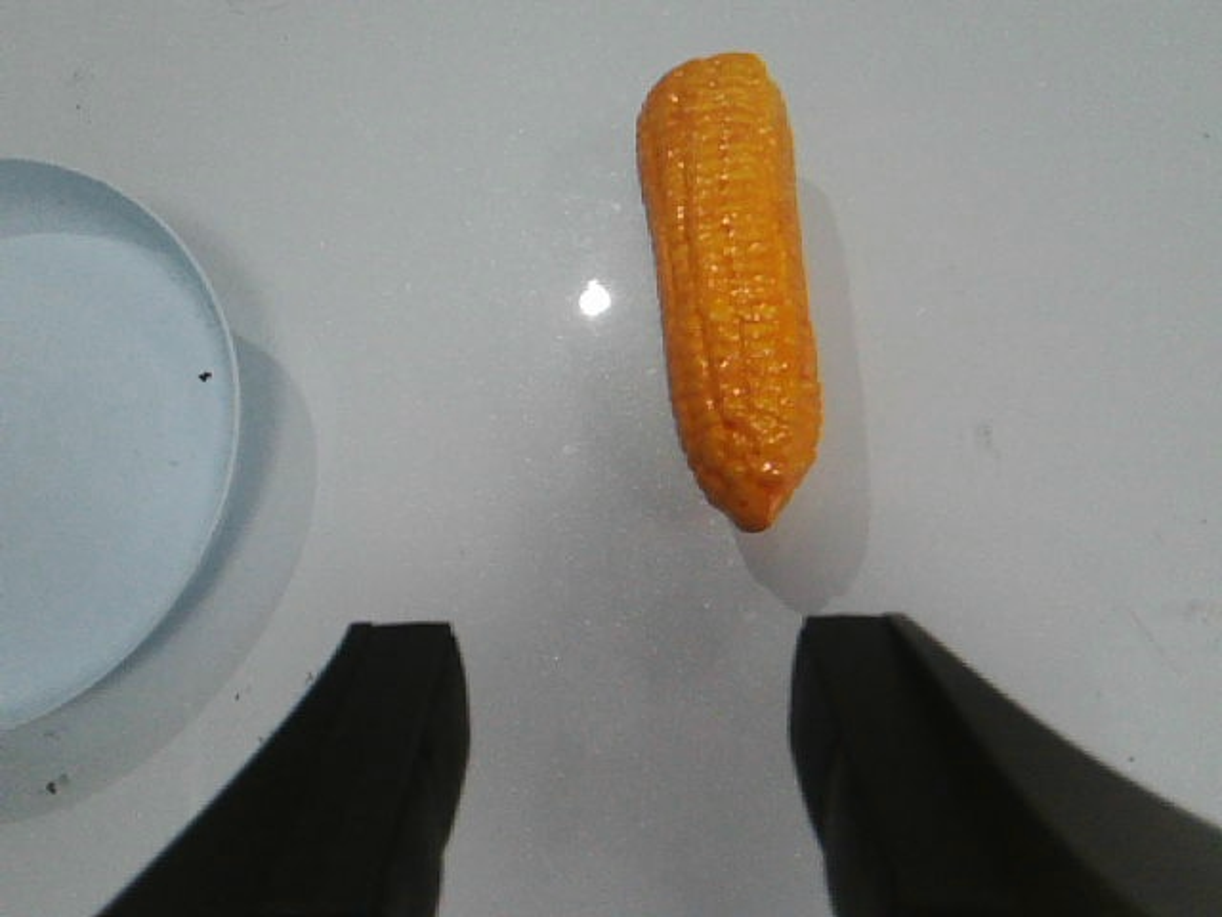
Toward the plate at pixel (117, 344): must the corn shift left or right in the frame?
left
Is the 0.9 inches finger gap wide enough to fit the corn? Return a boolean.
False
can you tell me if the corn is down or up from the plate at pixel (117, 344) in the picture?
up
